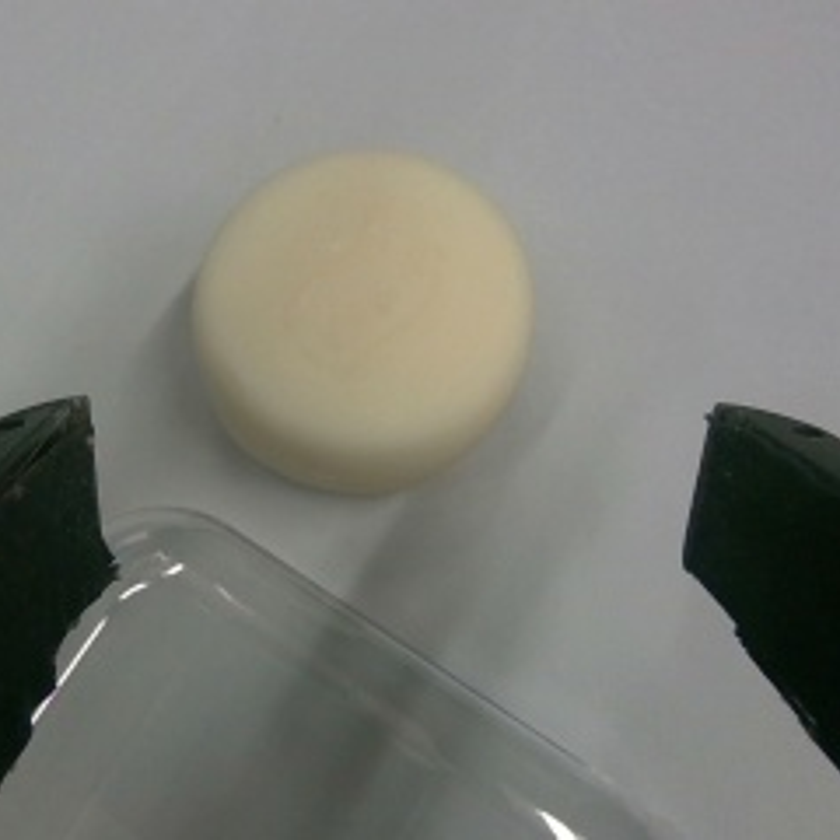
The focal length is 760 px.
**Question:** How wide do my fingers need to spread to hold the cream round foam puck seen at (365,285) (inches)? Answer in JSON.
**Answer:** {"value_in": 2.4}

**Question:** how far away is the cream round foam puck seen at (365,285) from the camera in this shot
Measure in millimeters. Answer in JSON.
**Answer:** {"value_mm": 140}

